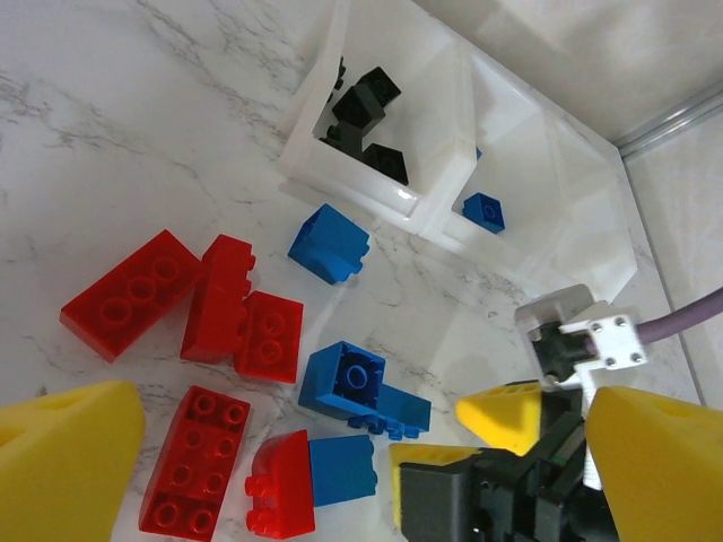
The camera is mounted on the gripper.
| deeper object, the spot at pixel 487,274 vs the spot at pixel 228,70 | spot at pixel 487,274 |
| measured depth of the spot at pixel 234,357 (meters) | 0.24 |
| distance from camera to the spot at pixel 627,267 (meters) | 0.44 |
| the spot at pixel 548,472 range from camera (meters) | 0.18 |
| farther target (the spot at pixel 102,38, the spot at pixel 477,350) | spot at pixel 477,350 |
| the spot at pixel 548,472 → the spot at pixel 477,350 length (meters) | 0.19 |
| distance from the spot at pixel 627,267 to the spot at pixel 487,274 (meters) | 0.15 |
